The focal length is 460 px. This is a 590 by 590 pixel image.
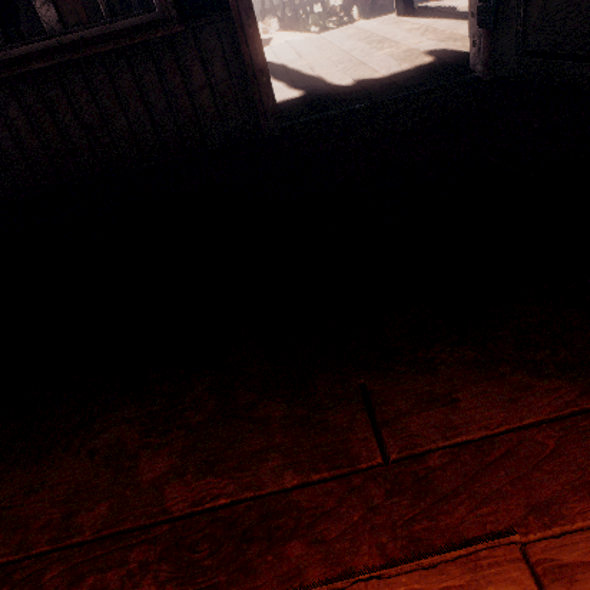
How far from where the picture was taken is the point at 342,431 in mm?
1236

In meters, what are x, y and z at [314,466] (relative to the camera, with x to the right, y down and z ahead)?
(0.05, 0.41, 1.18)

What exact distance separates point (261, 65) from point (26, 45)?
1473 millimetres

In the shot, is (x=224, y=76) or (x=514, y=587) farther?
(x=224, y=76)

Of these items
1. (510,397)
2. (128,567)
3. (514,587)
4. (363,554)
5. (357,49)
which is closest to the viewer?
(514,587)

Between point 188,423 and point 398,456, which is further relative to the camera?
point 188,423

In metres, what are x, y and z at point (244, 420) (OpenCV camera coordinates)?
(-0.14, 0.34, 1.34)

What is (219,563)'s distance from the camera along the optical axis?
1.06 meters

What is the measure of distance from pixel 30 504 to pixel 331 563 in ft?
2.69

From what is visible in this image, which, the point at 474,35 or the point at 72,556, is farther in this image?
the point at 474,35

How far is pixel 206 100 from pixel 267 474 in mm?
2627

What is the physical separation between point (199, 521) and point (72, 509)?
1.19 ft

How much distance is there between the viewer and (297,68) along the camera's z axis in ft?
15.7

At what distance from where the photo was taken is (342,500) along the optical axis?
110cm

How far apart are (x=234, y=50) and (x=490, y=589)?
3015 mm

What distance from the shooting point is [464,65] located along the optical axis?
3.48 m

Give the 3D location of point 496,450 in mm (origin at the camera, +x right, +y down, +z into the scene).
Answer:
(467, 353, 1108)

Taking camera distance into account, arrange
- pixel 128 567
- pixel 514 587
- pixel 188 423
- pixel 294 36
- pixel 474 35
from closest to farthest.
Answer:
pixel 514 587, pixel 128 567, pixel 188 423, pixel 474 35, pixel 294 36

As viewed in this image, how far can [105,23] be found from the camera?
271 cm

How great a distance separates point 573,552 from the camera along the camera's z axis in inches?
36.5

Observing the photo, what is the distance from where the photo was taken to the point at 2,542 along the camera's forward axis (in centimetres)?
122

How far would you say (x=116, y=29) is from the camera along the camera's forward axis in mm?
2705

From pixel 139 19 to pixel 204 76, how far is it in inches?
19.8
